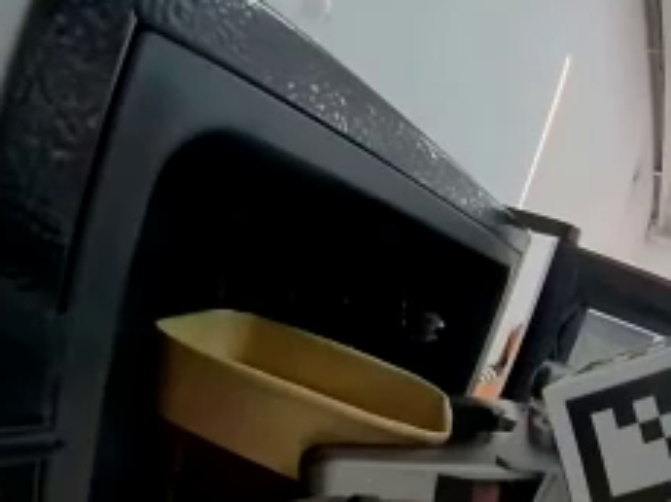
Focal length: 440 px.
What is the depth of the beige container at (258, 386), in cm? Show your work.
Actual size ~ 13.1 cm
Edge pixels: (166, 357), (413, 446)
Size in pixels = sqrt((413 - 166)**2 + (446 - 357)**2) = 263 px
Depth = focal length * actual size / size in pixels = 440 * 13.1 / 263 = 21.9 cm
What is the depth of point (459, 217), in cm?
22.9
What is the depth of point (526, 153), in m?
1.236
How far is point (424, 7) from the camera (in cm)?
67.7
